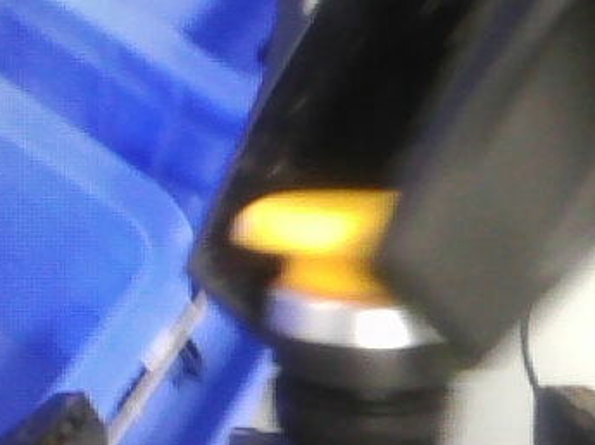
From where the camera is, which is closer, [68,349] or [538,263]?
[538,263]

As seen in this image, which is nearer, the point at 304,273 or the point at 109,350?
the point at 304,273

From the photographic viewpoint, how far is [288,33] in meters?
0.148

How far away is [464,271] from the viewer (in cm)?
10.1

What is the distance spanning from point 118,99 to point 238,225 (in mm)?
197

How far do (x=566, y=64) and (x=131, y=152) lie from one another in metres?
0.256

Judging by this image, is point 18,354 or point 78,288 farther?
point 18,354

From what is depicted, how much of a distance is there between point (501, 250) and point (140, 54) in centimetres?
21.1

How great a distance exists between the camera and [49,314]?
13.88 inches

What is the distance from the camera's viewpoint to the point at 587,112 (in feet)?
0.364

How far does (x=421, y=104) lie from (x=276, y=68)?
0.030 m

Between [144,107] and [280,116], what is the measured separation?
0.598ft

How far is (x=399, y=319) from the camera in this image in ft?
0.421

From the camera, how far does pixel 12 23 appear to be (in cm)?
31.4

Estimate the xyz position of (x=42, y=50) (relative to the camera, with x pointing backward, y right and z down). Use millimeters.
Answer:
(-318, -94, -63)

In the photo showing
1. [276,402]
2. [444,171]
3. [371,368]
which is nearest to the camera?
[444,171]

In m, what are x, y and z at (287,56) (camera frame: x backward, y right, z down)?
(-0.143, -0.002, -0.028)

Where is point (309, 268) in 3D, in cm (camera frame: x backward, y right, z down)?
(-13.3, 0.2, 0.7)

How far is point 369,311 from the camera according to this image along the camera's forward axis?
127 millimetres

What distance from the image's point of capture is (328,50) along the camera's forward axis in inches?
5.75

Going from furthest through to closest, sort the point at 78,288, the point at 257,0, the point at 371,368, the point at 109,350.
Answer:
the point at 257,0, the point at 78,288, the point at 109,350, the point at 371,368

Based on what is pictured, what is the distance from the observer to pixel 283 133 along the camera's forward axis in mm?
141
